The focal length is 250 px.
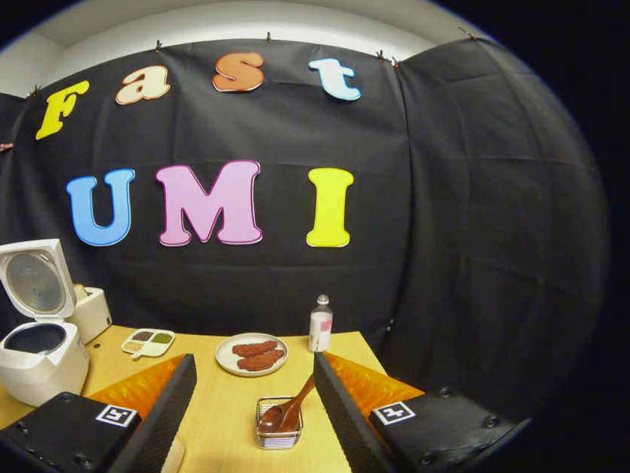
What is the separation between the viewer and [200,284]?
74.2 centimetres

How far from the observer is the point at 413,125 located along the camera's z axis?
90.7 cm

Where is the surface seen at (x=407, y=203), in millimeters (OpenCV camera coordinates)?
(386, -152, 924)

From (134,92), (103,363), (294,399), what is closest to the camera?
(294,399)

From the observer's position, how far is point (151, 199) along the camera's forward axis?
671mm

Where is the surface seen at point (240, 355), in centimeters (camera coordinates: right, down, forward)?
(-18.9, 37.4, 56.3)

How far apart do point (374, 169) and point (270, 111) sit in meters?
0.449

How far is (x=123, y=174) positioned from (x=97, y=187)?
4.90 inches

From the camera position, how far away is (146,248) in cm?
67.9

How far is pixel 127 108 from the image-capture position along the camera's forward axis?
588 millimetres

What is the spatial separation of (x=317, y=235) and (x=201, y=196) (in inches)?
16.59

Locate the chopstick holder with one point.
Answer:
[279,432]

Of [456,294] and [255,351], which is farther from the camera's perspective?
[456,294]

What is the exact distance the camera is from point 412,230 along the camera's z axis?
3.077 feet

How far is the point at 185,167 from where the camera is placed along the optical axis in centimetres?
69.3

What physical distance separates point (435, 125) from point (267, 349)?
3.696 feet

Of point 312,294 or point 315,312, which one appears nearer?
point 315,312

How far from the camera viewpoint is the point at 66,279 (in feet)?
1.080
